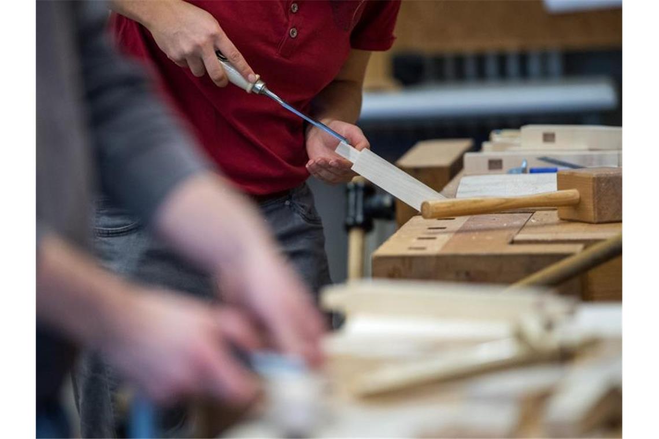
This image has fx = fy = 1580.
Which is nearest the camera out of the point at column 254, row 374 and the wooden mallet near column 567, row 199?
It looks like the point at column 254, row 374 is nearer.
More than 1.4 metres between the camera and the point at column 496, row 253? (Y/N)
Y
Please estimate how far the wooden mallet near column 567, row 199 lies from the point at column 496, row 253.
It's about 33.0 centimetres.
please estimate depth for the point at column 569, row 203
285.3 centimetres.
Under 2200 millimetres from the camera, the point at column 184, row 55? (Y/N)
N
